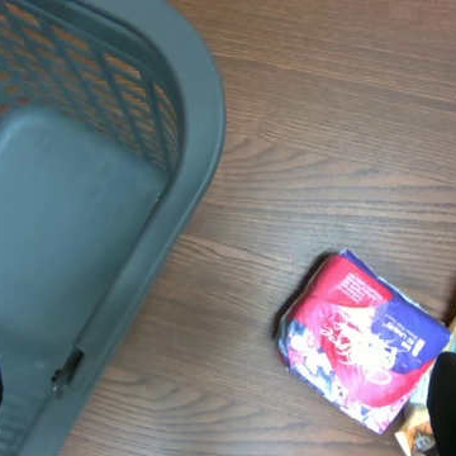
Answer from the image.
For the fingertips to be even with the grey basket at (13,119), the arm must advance 386 mm.
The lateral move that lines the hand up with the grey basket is 214 mm left.
